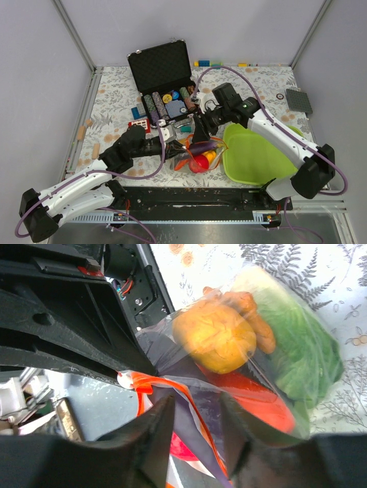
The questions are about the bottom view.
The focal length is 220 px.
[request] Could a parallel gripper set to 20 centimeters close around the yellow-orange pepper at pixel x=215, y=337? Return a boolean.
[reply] True
